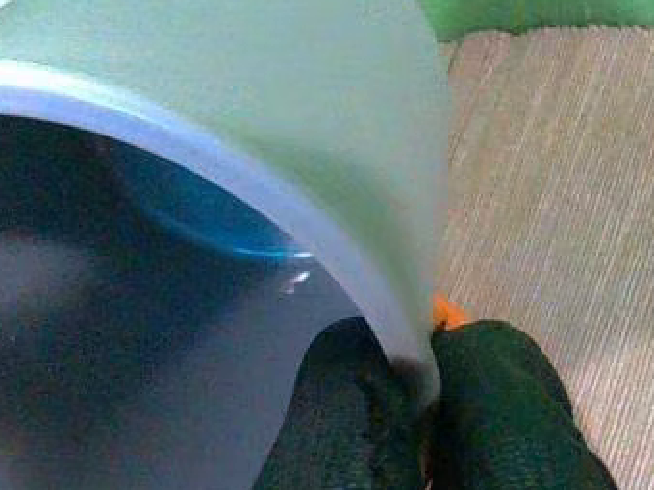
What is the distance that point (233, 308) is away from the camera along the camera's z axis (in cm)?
14.7

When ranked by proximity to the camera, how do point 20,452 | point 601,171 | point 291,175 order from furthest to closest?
point 601,171, point 20,452, point 291,175

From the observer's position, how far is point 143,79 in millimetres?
71

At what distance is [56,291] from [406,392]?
7.2 centimetres

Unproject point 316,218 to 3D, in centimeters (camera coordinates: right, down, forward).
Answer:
(-0.1, -0.2, 6.8)

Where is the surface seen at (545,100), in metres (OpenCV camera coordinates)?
(0.067, -0.044, 0.242)

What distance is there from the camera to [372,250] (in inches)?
2.88

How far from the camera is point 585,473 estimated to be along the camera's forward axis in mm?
63

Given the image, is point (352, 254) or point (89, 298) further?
point (89, 298)

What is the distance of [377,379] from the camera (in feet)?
0.243

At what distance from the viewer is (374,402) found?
71 mm

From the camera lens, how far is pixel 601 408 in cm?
18.8

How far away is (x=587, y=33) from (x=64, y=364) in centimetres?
19.4

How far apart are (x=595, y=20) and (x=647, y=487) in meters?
0.144

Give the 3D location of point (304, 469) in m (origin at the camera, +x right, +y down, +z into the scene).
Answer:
(-0.002, 0.019, 0.064)

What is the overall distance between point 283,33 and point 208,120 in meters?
0.029

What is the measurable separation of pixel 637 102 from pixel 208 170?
0.190 m

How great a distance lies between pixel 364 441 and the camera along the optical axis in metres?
0.066

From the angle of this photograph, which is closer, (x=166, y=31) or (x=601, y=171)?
(x=166, y=31)

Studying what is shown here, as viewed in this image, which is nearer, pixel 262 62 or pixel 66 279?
pixel 262 62

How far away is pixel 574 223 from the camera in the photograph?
21.6 centimetres

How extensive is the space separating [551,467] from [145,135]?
1.72 inches

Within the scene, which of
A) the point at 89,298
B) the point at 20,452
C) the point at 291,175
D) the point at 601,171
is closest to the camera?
the point at 291,175
